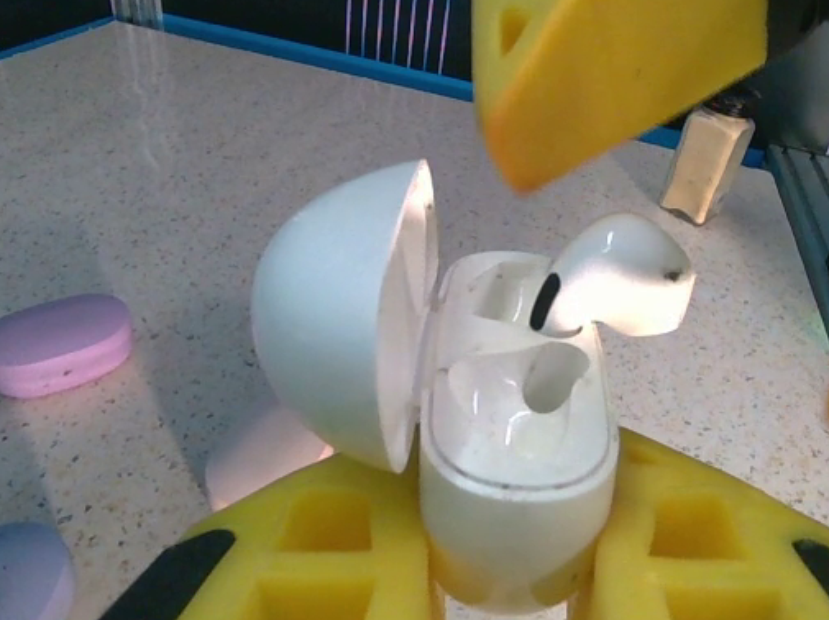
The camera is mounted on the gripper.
### Approaching the seated earbud seen at (624, 276) to sweep it over to the lid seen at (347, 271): come at it from the right or left, in camera terms?
right

### Which side of the seated earbud seen at (624, 276), right or left, should a spoon go if it must sit between the seated earbud seen at (624, 276) and the lid in the picture?
left

### If the image centre were the origin and the x-axis pointed right, would the pink case seen at (66, 341)'s x value be negative or positive?
negative

